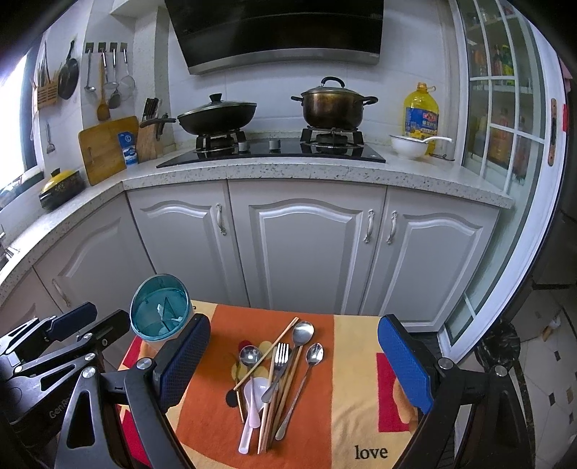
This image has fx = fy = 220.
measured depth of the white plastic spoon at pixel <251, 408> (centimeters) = 29
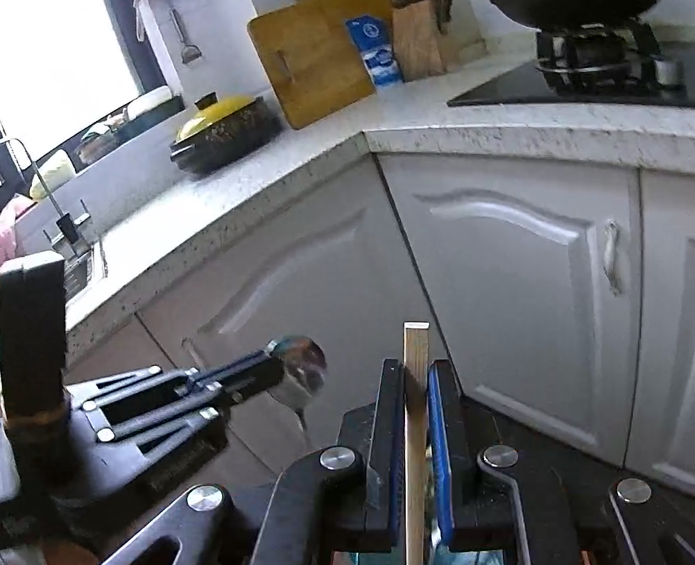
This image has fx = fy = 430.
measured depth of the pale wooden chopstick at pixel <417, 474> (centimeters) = 12
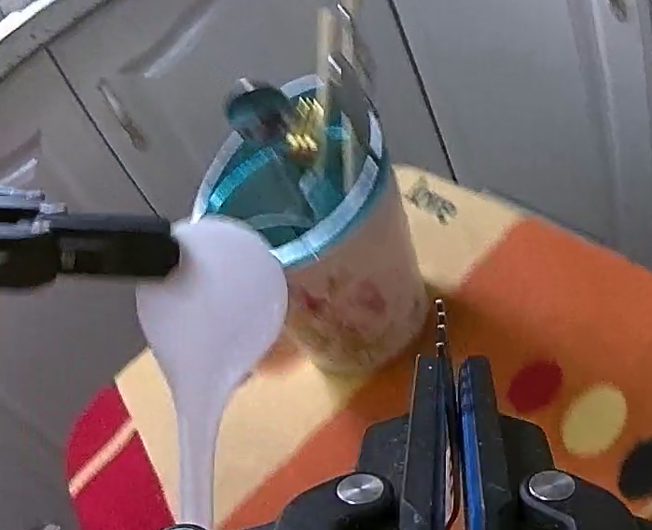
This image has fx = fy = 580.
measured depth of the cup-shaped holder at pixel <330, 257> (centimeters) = 28
